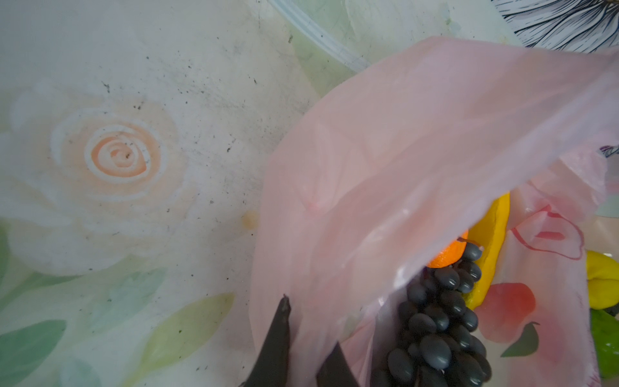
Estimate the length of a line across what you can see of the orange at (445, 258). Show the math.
Physical span ≈ 3.2 cm
Endpoints: (435, 268), (465, 242)
Span in the image = √((465 - 435)² + (268 - 242)²) = 40 px
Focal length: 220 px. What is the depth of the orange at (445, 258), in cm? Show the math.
Distance = focal length × physical span / span in the image = 220 × 3.2 / 40 = 17.6 cm
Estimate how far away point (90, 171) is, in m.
0.120
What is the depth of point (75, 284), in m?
0.112
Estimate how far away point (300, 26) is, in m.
0.191
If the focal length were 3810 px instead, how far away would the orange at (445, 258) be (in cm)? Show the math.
Distance = focal length × physical span / span in the image = 3810 × 3.2 / 40 = 304.8 cm
